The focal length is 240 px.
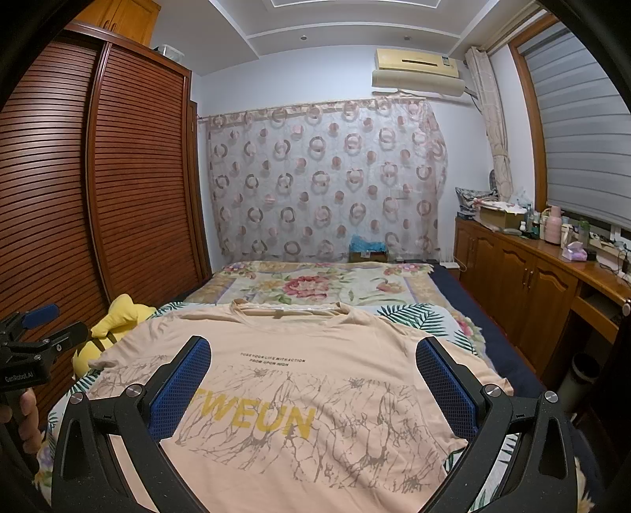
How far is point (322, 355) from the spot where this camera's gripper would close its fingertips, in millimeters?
251

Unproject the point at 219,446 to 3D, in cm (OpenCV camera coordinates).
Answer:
(-10.6, 19.6, 20.1)

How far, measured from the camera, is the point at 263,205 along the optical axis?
2126 millimetres

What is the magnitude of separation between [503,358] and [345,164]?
6.021 feet

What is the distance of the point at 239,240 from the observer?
2.26 meters

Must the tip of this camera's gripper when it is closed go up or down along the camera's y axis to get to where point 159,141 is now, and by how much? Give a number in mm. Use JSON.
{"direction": "up", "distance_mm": 682}

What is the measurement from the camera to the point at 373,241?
2.10 metres

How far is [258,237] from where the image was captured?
7.292 feet

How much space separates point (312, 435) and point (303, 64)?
99.15 inches

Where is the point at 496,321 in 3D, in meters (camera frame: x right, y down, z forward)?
(1.232, 0.353, 1.295)

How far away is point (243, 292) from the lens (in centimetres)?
123.3

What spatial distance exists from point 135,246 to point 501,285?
207.4cm

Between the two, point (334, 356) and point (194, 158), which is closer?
point (334, 356)

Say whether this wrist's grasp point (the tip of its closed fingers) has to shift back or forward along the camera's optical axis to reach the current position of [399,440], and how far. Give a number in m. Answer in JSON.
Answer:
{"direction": "forward", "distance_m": 0.074}

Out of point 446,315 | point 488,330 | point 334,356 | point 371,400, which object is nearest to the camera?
point 371,400

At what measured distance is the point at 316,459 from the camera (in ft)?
0.63

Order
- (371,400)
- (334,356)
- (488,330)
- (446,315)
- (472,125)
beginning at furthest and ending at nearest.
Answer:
1. (472,125)
2. (488,330)
3. (446,315)
4. (334,356)
5. (371,400)

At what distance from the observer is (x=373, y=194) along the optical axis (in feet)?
6.50

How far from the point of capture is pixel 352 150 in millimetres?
1886

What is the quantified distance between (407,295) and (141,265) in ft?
4.03

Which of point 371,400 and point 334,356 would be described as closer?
point 371,400

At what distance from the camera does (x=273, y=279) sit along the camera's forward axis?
4.621 feet

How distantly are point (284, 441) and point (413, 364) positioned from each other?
8.13 inches

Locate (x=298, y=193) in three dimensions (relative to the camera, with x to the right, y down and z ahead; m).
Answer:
(-0.144, -0.654, 2.059)

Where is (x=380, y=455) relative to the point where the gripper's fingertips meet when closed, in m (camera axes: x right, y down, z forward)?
(0.066, 0.154, 0.060)

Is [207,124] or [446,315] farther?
[207,124]

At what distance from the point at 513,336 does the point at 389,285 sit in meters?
0.90
